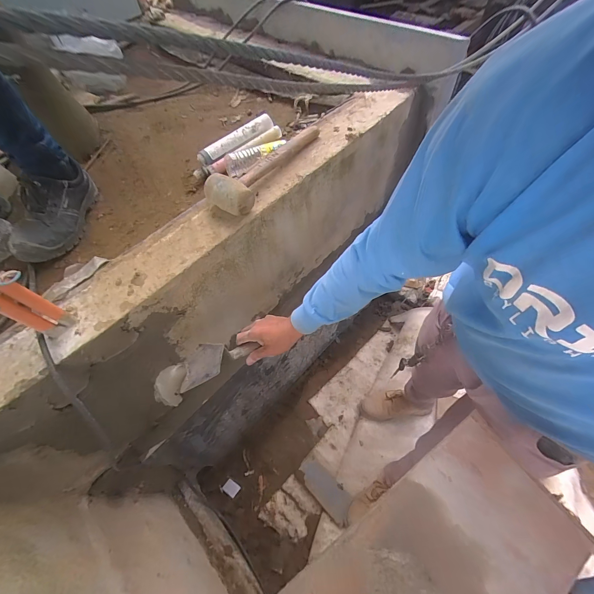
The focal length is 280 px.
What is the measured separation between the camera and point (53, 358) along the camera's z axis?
45.3 cm

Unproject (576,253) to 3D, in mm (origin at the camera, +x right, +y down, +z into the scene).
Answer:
(179, -28, 181)

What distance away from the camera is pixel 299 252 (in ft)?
2.722

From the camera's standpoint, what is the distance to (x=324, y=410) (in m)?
1.291

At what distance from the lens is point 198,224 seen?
59.3 cm

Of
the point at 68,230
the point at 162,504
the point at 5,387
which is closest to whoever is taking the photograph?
the point at 5,387

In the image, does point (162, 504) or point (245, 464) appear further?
point (245, 464)

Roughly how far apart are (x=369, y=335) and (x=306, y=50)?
4.123 ft

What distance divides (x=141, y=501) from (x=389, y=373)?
3.445ft

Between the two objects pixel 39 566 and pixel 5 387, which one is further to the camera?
pixel 39 566

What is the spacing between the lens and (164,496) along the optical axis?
1.004 metres

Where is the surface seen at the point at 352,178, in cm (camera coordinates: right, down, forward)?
(16.1, -34.5, 82.0)

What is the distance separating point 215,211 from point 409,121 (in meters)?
0.716

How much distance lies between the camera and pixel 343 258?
46.1cm

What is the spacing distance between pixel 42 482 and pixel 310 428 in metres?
0.898

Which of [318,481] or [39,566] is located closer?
[39,566]

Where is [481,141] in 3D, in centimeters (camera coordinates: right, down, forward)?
(13.1, -11.0, 20.1)

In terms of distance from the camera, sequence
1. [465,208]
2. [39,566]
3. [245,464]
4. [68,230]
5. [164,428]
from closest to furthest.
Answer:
[465,208], [39,566], [68,230], [164,428], [245,464]

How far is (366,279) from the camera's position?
44.5 cm

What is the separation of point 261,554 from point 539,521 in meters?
1.081

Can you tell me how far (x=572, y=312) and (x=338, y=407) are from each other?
1201mm

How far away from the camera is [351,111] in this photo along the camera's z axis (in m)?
0.785

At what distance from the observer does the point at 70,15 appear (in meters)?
1.096
